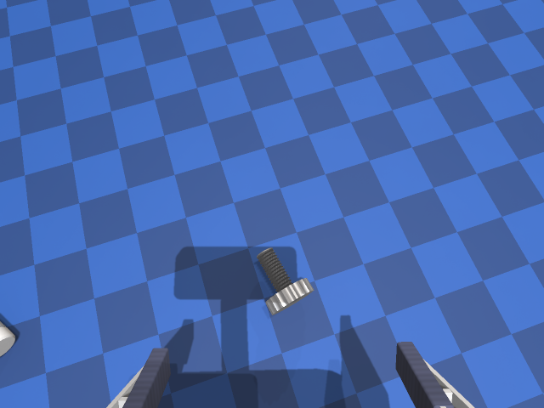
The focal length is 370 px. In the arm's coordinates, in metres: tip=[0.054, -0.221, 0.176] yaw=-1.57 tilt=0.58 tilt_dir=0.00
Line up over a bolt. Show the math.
Bolt: at (281, 283)
Where the gripper would land: (279, 352)
Gap right in the picture ≈ 0.002 m
Gap up in the picture ≈ 0.039 m
Picture right, in the arm's axes = (cos(yaw), sin(yaw)) = (cos(-1.57), sin(-1.57)) = (0.001, -1.000)
Picture up, in the arm's axes = (-sin(yaw), cos(yaw)) = (1.000, 0.001)
Move = gap right × picture right + gap up × picture up = 0.002 × (0.001, -1.000) + 0.039 × (1.000, 0.001) = (0.039, -0.002) m
Goal = tip + move = (0.054, -0.221) + (0.039, -0.002) = (0.093, -0.223) m
Length of the move = √(0.039² + (-0.002)²) = 0.039 m
Lined up to begin with (within 0.02 m)? 0.039 ≥ 0.02, so no
